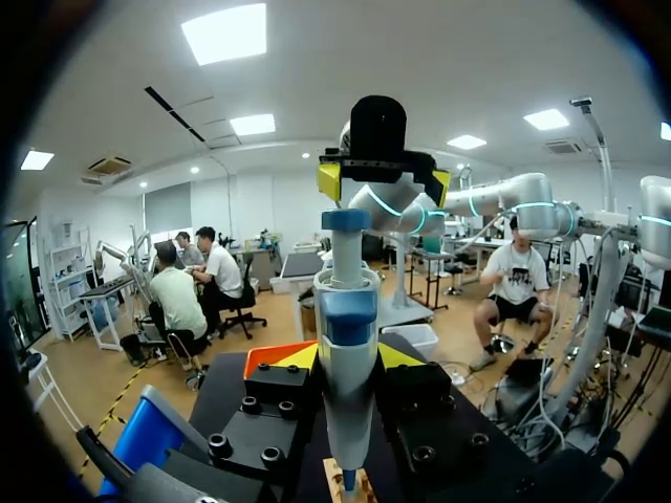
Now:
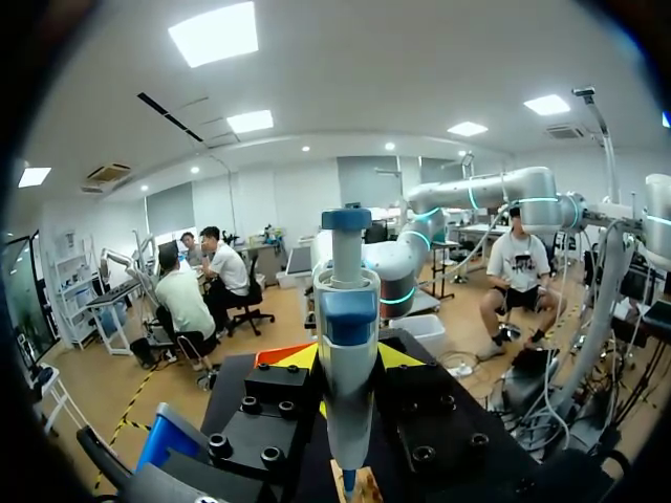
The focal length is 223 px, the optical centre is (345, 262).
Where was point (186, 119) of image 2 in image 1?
[189, 118]
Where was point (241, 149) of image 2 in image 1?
[242, 152]
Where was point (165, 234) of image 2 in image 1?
[160, 232]
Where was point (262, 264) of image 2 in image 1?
[257, 268]
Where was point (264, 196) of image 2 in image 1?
[262, 201]
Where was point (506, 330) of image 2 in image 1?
[500, 341]
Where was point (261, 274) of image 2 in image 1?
[255, 278]
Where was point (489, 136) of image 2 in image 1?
[487, 150]
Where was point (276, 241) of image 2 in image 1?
[271, 246]
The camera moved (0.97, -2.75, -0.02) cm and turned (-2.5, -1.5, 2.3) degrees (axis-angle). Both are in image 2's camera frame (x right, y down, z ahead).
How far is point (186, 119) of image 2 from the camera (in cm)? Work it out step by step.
Same point in image 1: (189, 118)
Lens distortion: too large to triangulate
Depth by eye ~ 171.0 cm
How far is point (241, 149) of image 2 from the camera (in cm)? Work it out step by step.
Same point in image 1: (242, 152)
Lens distortion: too large to triangulate
Depth by eye ~ 322.3 cm
